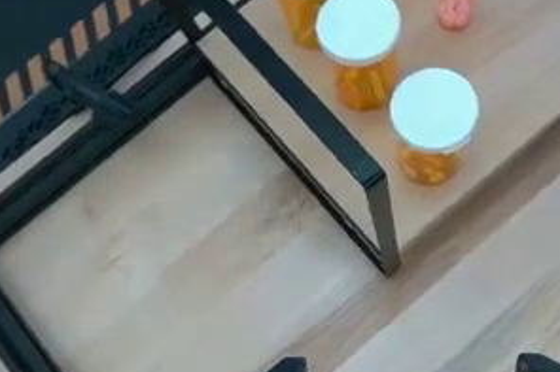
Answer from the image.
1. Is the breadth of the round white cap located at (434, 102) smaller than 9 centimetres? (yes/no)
yes
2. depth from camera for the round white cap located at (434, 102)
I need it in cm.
31.6 centimetres
